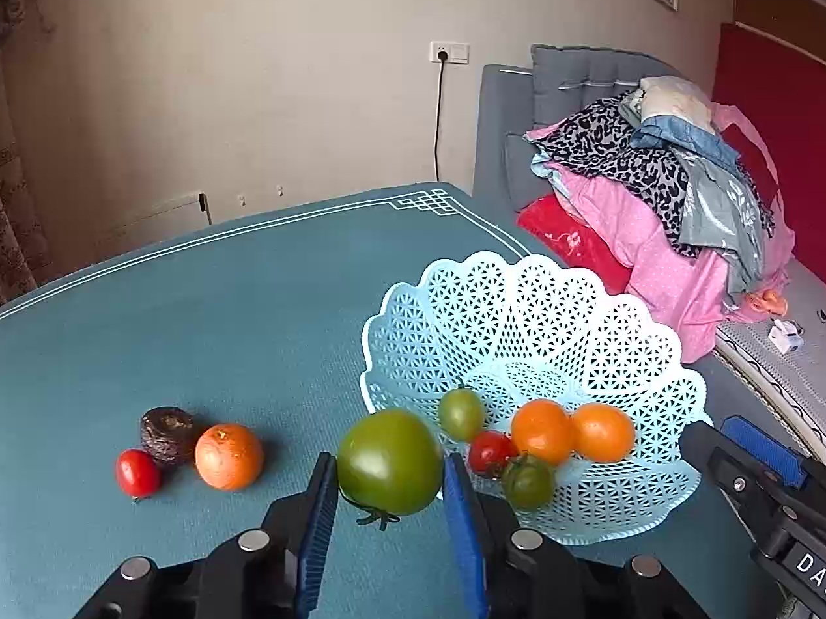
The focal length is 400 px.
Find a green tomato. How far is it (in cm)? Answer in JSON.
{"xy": [389, 457], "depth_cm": 11.5}
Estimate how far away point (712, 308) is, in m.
0.878
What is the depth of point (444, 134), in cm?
143.4
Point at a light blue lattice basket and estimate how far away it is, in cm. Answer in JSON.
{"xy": [534, 328], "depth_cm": 29.4}
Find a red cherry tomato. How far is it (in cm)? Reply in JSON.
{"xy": [136, 468], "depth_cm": 19.4}
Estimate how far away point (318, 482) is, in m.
0.100
